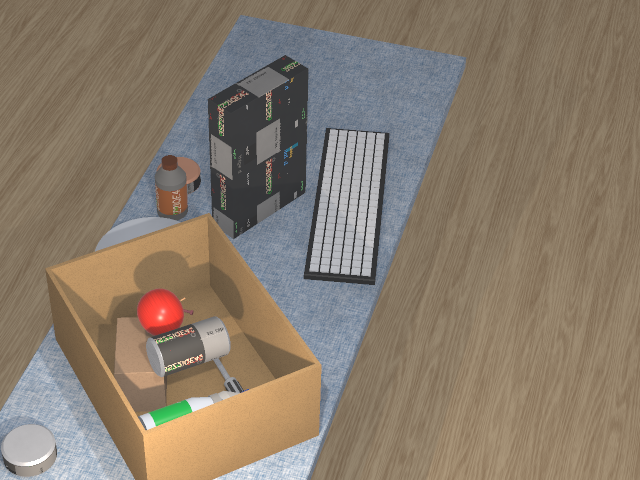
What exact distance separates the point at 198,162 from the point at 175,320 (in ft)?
1.964

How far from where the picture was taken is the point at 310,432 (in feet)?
7.488

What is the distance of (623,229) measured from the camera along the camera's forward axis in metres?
3.673

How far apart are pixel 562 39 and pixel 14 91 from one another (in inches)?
64.87

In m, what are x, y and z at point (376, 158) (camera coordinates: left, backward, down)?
(-0.112, -2.800, -0.162)

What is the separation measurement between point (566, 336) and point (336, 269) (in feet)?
3.317

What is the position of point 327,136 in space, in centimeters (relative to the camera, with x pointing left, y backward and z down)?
(-1.5, -285.2, -20.9)

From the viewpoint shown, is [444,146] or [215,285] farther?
[444,146]

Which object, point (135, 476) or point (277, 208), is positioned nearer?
point (135, 476)

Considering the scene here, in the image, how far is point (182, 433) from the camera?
2.117 m

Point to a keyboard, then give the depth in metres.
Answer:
(348, 207), 2.694 metres

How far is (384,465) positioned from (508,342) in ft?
1.594

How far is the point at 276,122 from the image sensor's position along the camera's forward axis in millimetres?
2553

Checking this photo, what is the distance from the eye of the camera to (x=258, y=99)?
2.478m

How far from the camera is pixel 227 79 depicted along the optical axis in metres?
3.010

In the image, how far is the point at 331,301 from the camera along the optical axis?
99.47 inches

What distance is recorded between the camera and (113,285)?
2421mm

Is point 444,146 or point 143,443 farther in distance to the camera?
point 444,146
